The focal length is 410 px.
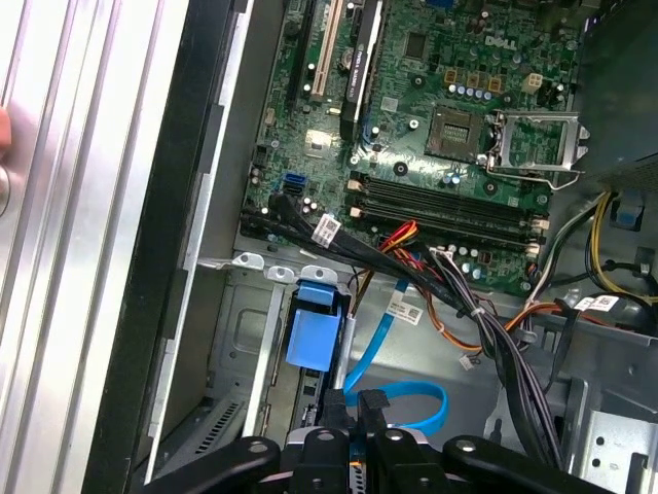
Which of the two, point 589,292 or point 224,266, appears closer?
point 224,266

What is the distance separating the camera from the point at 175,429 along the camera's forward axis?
0.263 m

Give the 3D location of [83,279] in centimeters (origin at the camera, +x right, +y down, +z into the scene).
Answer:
(-21.4, 2.5, 35.6)

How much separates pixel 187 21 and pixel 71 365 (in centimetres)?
31.3

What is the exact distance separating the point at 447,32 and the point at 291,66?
0.440 feet

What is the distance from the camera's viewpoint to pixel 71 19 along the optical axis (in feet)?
1.188

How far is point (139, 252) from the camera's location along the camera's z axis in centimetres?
17.8

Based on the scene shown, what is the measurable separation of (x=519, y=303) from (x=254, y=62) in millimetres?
276

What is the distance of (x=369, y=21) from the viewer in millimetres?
271

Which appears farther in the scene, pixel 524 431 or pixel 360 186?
pixel 360 186

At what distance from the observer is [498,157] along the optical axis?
0.330 m

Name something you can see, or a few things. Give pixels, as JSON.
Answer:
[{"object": "black cables", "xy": [494, 341]}]

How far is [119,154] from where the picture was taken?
35.9 centimetres

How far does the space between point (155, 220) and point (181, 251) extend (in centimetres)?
1.7

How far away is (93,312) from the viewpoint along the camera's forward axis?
0.356m

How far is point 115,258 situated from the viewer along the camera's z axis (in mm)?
357

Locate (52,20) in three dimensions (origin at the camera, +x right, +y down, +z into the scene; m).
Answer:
(-0.246, -0.208, 0.362)

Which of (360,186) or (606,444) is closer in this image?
(606,444)
